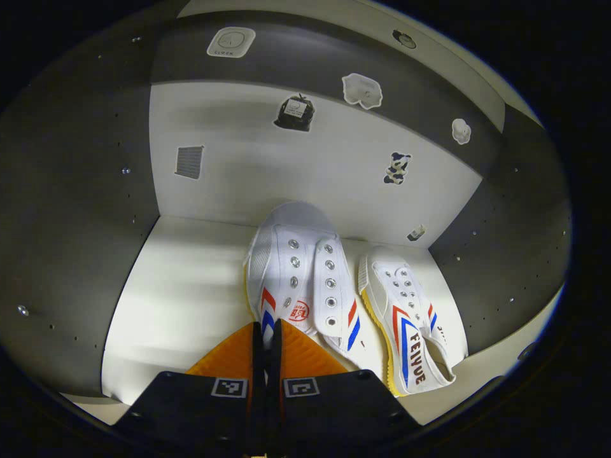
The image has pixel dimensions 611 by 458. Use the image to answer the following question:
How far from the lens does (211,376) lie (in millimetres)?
57

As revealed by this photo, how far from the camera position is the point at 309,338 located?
9.9cm

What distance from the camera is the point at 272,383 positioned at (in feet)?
0.20

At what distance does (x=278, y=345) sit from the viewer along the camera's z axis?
8.8cm

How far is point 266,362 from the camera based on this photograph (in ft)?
0.26

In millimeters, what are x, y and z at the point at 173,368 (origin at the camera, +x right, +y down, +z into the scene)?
(-93, 124, 95)

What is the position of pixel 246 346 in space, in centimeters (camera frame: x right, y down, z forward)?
(-2.7, 7.0, 8.6)

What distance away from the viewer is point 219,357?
0.235 feet

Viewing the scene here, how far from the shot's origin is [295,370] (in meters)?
0.07

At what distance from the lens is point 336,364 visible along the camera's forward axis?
0.247 ft

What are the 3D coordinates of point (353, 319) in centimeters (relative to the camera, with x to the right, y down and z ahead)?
(4.0, 7.7, 14.0)

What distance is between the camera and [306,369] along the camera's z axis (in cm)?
7.1
